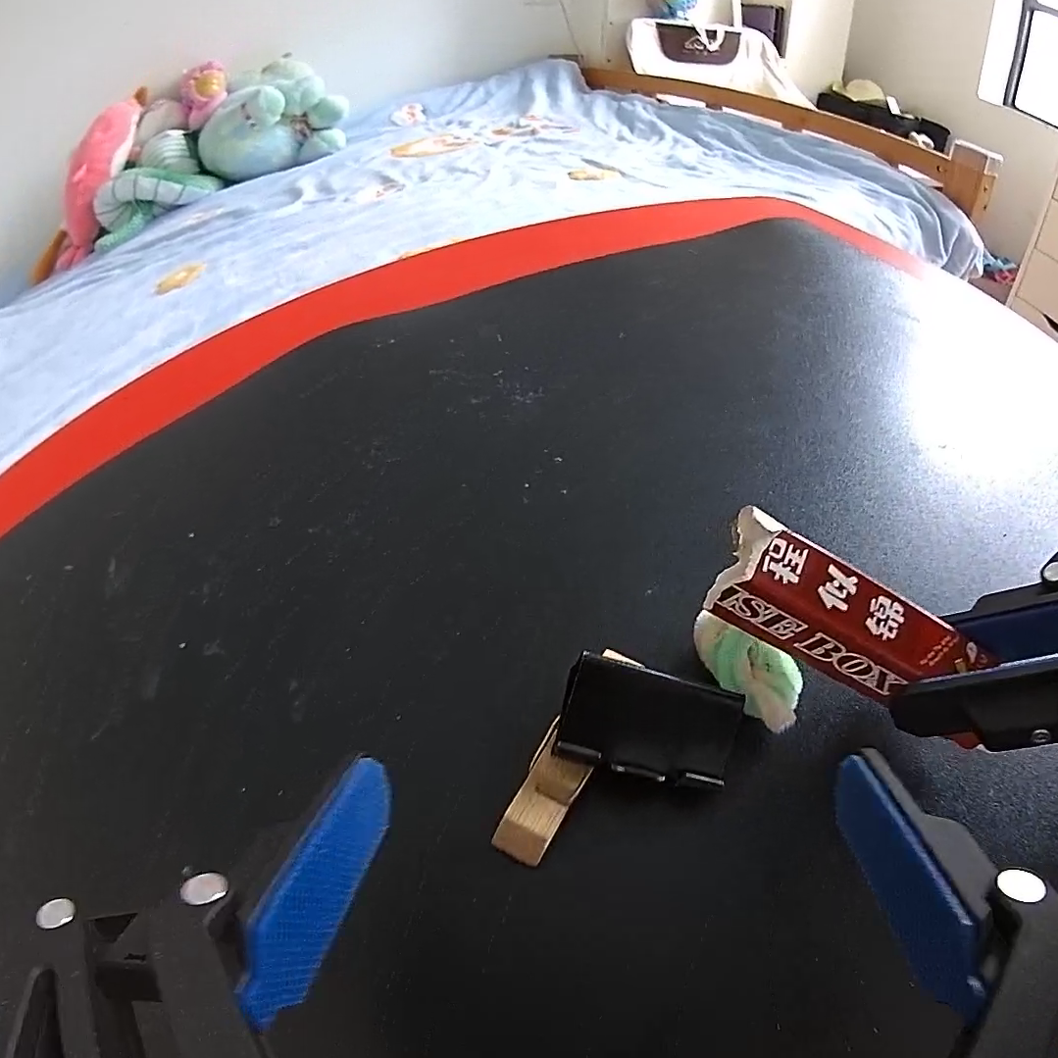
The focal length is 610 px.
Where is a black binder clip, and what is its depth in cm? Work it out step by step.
Pixel: (651, 723)
Endpoints: (638, 778), (665, 673)
Apparent size = √((665 − 638)² + (778 − 673)²) = 108 px
True size ≈ 2.5 cm
Distance from the camera = focal length × true size ÷ apparent size = 610 × 2.5 ÷ 108 = 14.1 cm
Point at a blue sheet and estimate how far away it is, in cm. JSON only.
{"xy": [411, 164], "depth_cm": 70.0}
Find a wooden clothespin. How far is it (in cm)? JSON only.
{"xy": [543, 806], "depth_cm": 13.2}
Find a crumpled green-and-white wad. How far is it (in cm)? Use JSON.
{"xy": [754, 669], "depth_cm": 14.4}
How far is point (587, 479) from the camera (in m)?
0.203
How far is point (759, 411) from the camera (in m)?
0.230
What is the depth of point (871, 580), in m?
0.135
